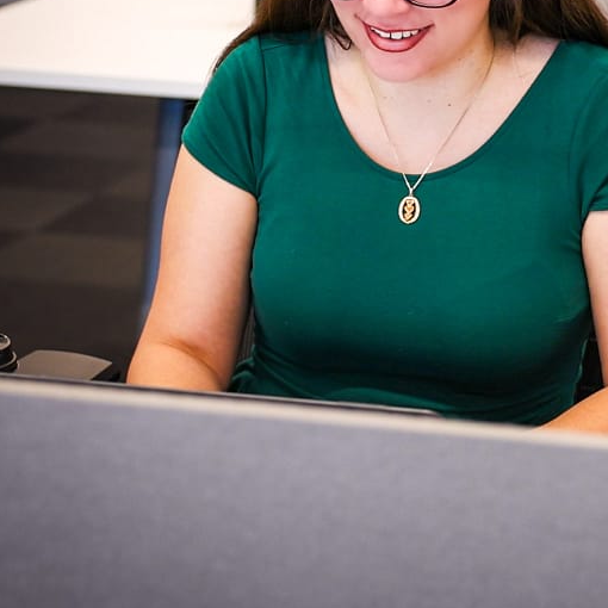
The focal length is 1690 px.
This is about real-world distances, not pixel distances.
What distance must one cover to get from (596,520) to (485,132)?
872 millimetres

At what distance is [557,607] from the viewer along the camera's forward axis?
0.64m

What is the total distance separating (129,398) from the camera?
2.13 feet

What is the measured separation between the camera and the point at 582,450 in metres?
0.62

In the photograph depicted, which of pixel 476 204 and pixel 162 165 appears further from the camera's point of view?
pixel 162 165

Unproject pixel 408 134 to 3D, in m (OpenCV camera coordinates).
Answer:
(0.09, -0.15, 1.48)

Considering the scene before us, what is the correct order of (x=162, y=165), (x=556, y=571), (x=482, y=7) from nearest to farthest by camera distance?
(x=556, y=571) < (x=482, y=7) < (x=162, y=165)

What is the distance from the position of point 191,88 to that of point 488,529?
1.93m

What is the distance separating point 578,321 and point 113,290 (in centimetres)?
253

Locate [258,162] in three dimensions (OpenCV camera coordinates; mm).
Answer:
(-41, -127, 1513)

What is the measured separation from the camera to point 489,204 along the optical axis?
1.45 metres

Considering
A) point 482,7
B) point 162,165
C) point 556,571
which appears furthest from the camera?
point 162,165

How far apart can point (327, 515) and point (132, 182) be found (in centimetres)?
437

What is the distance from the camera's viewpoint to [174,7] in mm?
3183

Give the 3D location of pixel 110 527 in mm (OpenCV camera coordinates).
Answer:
(-75, 87, 664)

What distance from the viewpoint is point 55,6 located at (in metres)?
3.14

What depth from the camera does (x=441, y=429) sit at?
64 centimetres

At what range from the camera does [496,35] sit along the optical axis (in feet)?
4.97

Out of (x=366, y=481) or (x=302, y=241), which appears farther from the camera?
(x=302, y=241)

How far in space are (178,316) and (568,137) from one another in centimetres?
38

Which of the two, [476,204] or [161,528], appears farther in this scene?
[476,204]

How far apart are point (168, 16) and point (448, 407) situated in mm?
1783

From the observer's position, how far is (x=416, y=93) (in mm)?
1483
